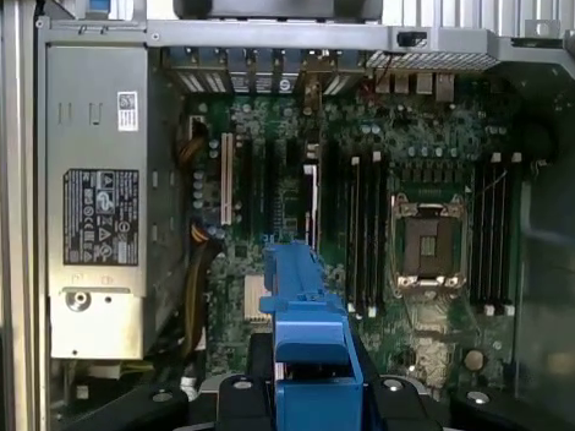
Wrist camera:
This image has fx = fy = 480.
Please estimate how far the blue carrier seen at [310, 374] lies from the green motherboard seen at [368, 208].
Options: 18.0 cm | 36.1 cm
36.1 cm
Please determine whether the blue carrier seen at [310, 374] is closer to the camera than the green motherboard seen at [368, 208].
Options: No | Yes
Yes
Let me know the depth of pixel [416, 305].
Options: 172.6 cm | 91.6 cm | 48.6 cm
48.6 cm
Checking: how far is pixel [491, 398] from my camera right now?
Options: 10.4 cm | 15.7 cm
10.4 cm
